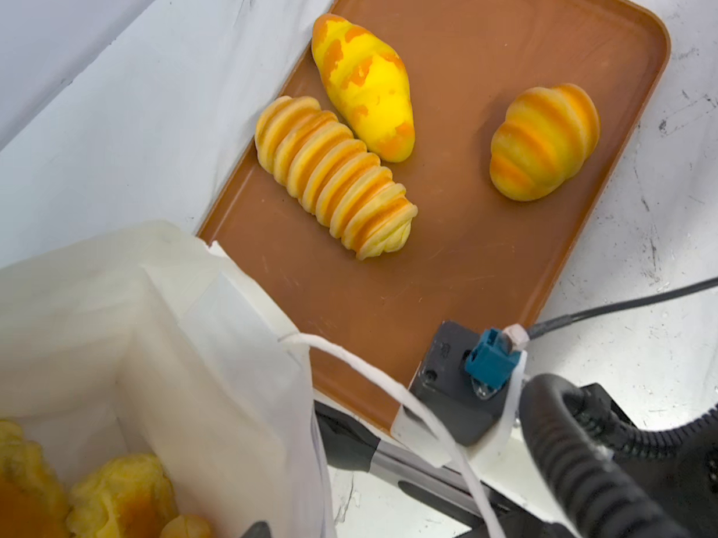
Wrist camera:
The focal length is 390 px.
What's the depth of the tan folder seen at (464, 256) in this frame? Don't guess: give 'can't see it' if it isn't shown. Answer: can't see it
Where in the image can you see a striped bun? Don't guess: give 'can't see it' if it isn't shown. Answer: (543, 141)
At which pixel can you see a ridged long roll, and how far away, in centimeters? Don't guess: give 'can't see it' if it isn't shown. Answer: (335, 176), 28.5 cm
